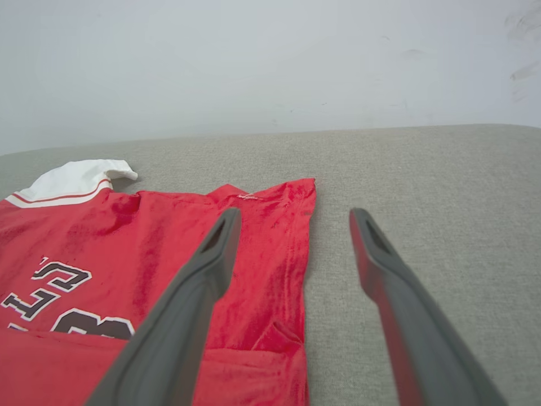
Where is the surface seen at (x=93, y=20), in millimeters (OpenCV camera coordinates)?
(-340, -351, 540)

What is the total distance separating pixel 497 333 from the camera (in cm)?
17.6

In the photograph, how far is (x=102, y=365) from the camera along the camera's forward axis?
0.652 ft

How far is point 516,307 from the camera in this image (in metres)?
0.185

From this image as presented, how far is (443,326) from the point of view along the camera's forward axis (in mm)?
61

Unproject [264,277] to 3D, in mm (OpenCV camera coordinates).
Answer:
(-4, 59, 221)

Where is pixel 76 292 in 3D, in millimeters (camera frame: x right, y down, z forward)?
(-174, 81, 258)

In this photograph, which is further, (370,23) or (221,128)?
(221,128)

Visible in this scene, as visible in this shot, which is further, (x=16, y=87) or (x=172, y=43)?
(x=16, y=87)

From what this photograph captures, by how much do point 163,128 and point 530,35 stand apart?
2.443ft

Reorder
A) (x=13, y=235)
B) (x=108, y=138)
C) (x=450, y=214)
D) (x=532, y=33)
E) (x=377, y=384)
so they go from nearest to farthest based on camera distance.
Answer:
(x=377, y=384), (x=450, y=214), (x=13, y=235), (x=532, y=33), (x=108, y=138)

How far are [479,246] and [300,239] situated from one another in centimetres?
15.6

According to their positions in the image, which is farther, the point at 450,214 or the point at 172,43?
the point at 172,43

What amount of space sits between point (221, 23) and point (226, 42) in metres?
0.031

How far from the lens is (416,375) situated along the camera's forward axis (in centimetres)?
5.5

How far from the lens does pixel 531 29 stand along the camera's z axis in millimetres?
411

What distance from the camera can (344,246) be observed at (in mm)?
246

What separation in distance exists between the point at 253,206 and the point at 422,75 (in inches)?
17.12

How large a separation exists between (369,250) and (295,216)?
17.4 cm

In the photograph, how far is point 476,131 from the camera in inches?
14.73

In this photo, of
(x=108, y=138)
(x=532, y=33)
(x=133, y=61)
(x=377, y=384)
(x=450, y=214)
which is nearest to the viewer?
(x=377, y=384)

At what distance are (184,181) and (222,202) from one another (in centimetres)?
9.3

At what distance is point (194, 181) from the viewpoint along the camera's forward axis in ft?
1.194
